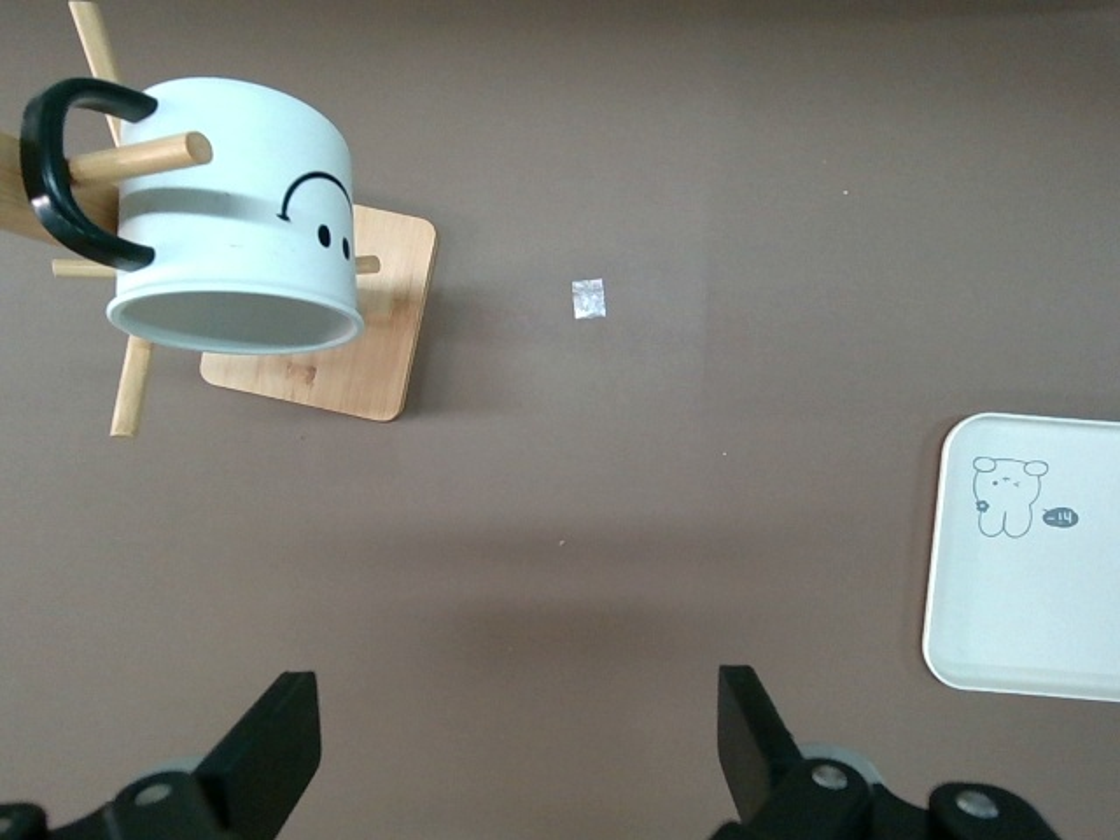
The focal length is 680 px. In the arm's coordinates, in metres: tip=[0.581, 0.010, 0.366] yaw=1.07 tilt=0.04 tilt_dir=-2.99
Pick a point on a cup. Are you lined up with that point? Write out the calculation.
Cup: pixel (231, 249)
Going straight down, the gripper lands at: (564, 479)
Gap right in the image ≈ -0.110 m
Gap up in the image ≈ 0.123 m
Image right, in the arm's axes = (cos(yaw), sin(yaw)) = (cos(1.07), sin(1.07)) = (0.480, 0.877)
Image up, in the arm's axes = (-sin(yaw), cos(yaw)) = (-0.877, 0.480)
Move = gap right × image right + gap up × image up = -0.110 × (0.480, 0.877) + 0.123 × (-0.877, 0.480) = (-0.161, -0.037) m
New position = tip + move = (0.581, 0.010) + (-0.161, -0.037) = (0.420, -0.027) m
Length of the move = √((-0.161)² + (-0.037)²) = 0.165 m
Lined up (within 0.02 m)? 0.165 ≥ 0.02, so no
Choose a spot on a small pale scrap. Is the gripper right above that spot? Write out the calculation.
Small pale scrap: pixel (588, 298)
Going straight down, the gripper lands at: (564, 479)
Gap right in the image ≈ 0.022 m
Gap up in the image ≈ 0.142 m
Image right, in the arm's axes = (cos(yaw), sin(yaw)) = (cos(1.07), sin(1.07)) = (0.480, 0.877)
Image up, in the arm's axes = (-sin(yaw), cos(yaw)) = (-0.877, 0.480)
Move = gap right × image right + gap up × image up = 0.022 × (0.480, 0.877) + 0.142 × (-0.877, 0.480) = (-0.114, 0.087) m
New position = tip + move = (0.581, 0.010) + (-0.114, 0.087) = (0.467, 0.097) m
Length of the move = √((-0.114)² + 0.087²) = 0.143 m
Lined up (within 0.02 m)? 0.143 ≥ 0.02, so no
